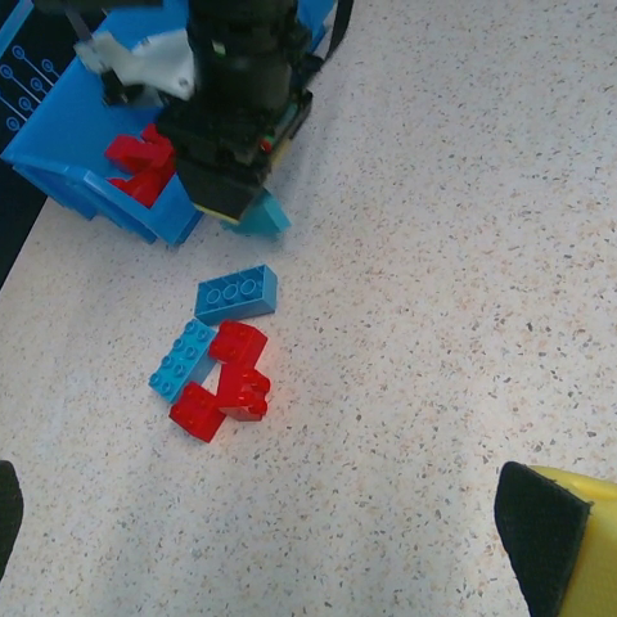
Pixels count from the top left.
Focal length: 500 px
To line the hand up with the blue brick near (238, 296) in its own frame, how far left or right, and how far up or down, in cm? left by 1.6 centimeters / down by 9.3 centimeters
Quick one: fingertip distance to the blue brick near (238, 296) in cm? approx. 29.3 centimeters
